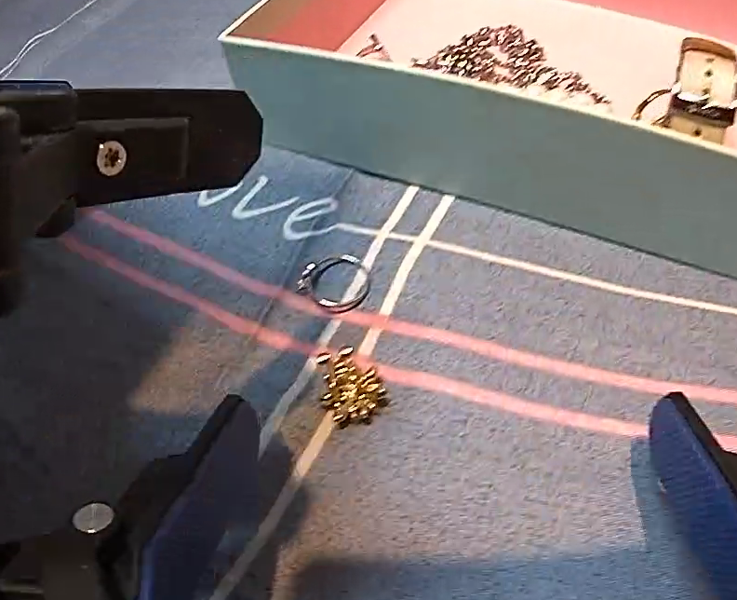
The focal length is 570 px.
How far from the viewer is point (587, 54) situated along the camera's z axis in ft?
0.738

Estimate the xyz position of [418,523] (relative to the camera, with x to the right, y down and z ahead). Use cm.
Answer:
(1.1, 5.4, 13.0)

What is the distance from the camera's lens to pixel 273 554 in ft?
0.426

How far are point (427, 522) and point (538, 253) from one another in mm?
89

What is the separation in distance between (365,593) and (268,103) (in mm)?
162

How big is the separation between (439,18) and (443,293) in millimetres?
160

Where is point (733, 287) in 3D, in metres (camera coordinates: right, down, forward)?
(0.112, -0.002, 0.151)

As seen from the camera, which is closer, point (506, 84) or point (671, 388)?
point (671, 388)

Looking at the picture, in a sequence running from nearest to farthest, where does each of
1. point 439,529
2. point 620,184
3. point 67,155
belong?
point 67,155 → point 439,529 → point 620,184

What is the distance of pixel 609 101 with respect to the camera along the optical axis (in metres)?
0.206

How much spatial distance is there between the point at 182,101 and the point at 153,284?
0.335ft

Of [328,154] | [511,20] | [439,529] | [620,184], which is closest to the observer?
[439,529]

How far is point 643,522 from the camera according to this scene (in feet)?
0.390

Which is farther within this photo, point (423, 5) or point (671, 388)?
point (423, 5)

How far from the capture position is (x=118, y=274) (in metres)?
0.187

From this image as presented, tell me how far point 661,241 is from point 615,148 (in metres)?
0.037

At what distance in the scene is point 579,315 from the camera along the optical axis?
0.514 feet

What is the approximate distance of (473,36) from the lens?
0.787 ft

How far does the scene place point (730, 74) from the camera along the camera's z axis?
0.419 ft

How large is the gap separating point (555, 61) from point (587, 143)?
0.102 m

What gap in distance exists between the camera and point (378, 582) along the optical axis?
0.403 ft

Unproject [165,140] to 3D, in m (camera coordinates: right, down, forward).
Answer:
(-0.034, -0.025, 0.087)

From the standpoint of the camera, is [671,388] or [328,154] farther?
[328,154]
